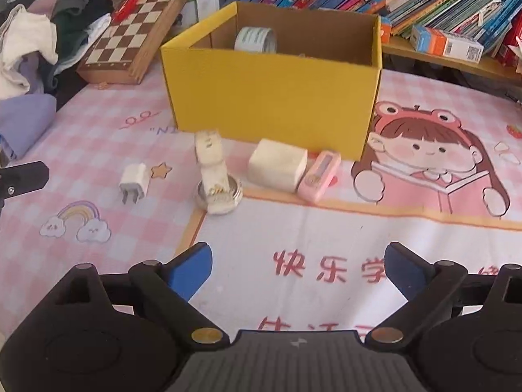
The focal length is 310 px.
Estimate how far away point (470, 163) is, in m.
0.355
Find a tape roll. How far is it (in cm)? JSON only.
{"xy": [256, 39], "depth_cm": 41.5}
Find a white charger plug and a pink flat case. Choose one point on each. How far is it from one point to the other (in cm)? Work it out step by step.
White charger plug: pixel (133, 182), depth ≈ 28.0 cm
Pink flat case: pixel (320, 175), depth ≈ 30.8 cm
Offset across the image ≈ 18.9 cm
Depth offset = 30.8 − 28.0 = 2.8 cm
Total distance = √(offset across the image² + depth offset²) = √(18.9² + 2.8²) = 19.1 cm
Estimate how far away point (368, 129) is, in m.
0.314
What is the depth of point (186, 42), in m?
0.338
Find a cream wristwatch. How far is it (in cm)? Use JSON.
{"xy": [217, 179], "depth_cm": 23.7}
